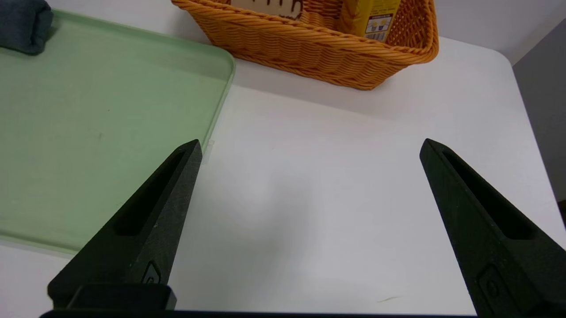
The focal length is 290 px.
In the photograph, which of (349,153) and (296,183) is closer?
(296,183)

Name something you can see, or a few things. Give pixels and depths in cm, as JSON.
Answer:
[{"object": "tray", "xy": [89, 110], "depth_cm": 30.3}]

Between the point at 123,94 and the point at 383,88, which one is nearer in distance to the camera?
the point at 123,94

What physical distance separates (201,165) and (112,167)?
84 mm

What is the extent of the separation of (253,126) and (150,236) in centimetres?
26.1

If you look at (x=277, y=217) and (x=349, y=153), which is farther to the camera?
(x=349, y=153)

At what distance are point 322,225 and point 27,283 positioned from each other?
0.244 metres

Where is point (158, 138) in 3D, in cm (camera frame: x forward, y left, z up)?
(29.7, 13.2, 2.3)

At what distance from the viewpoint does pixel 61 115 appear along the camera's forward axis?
0.295m

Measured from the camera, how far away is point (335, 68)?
345 mm

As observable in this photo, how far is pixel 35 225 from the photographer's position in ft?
0.789

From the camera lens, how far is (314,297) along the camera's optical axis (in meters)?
0.243

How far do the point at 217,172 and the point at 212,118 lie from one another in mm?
67

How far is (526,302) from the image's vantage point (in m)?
0.062

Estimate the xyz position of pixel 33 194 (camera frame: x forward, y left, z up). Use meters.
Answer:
(0.253, 0.224, -0.030)

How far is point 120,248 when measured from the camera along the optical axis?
0.217 feet

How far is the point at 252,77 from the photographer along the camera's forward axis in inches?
14.26

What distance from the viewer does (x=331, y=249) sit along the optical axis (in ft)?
0.872
